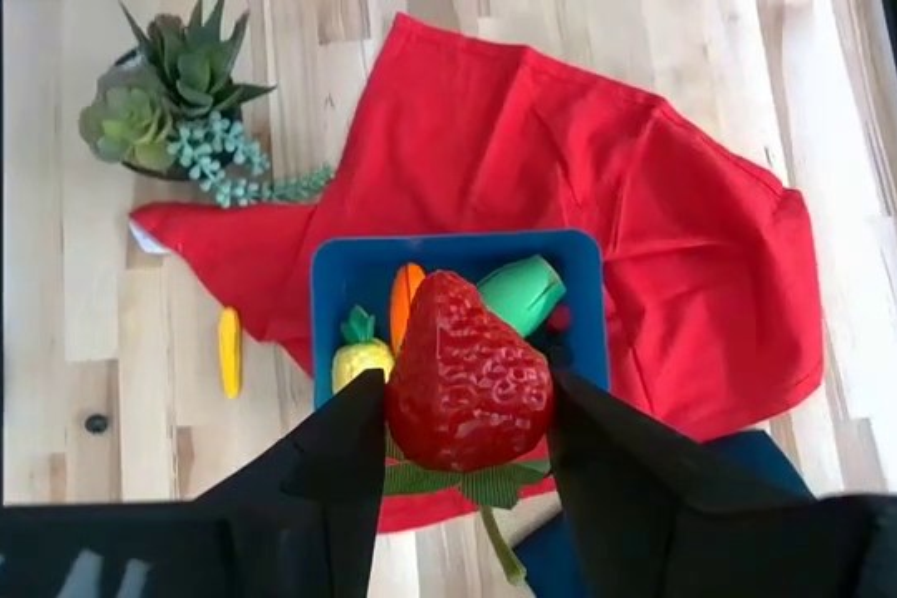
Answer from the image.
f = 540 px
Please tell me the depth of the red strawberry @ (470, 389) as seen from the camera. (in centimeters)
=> It's roughly 8.9 centimeters from the lens.
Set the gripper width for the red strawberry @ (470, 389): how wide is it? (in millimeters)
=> I'd say 29 millimeters.
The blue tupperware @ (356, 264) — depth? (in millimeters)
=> I'd estimate 400 millimeters.
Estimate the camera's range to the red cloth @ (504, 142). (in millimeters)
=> Depth: 419 millimeters.
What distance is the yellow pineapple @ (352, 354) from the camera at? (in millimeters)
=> Its depth is about 363 millimeters.
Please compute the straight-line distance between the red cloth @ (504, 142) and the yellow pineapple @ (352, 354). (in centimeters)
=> Approximately 20.2 centimeters.
